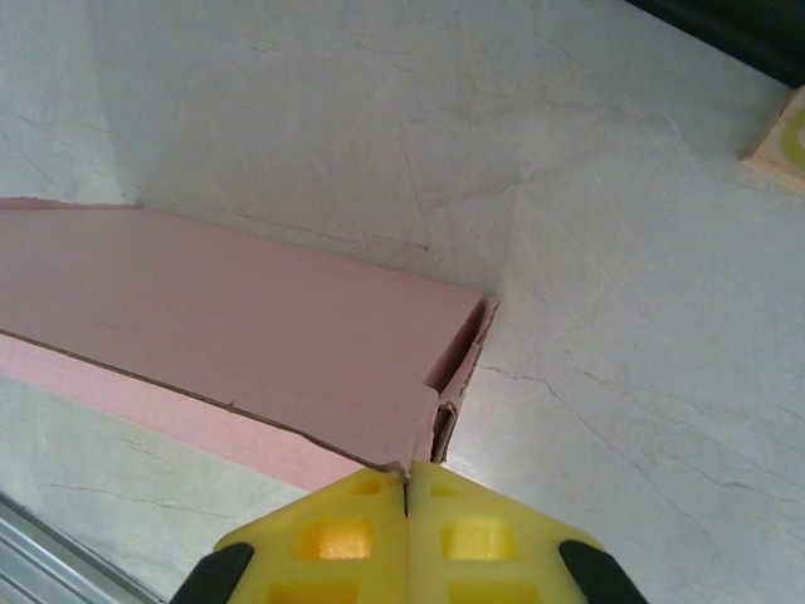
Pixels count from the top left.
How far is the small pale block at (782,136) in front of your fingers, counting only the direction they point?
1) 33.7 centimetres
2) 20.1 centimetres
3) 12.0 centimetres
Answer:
3)
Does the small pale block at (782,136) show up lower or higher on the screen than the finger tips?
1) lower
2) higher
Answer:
2)
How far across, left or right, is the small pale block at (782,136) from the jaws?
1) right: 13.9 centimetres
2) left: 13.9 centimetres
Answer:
1)
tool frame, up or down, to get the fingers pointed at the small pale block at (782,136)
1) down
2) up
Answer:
2)
